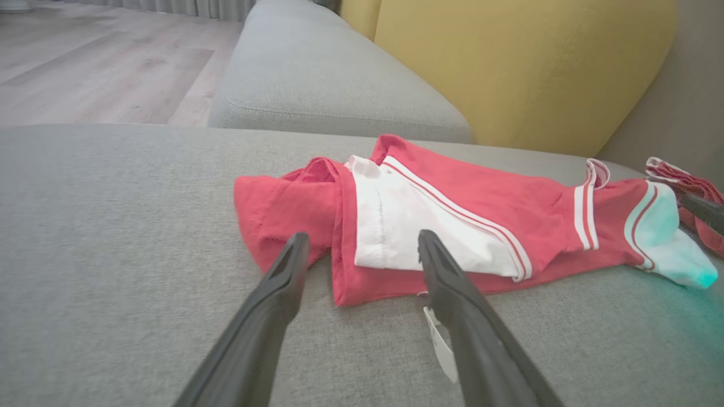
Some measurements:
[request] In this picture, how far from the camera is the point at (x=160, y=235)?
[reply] Approximately 180 mm.
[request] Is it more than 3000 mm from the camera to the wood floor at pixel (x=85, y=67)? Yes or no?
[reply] No.
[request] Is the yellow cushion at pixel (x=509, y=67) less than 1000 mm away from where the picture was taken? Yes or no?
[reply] Yes.
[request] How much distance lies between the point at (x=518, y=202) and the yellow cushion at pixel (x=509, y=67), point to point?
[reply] Straight line: 495 mm.
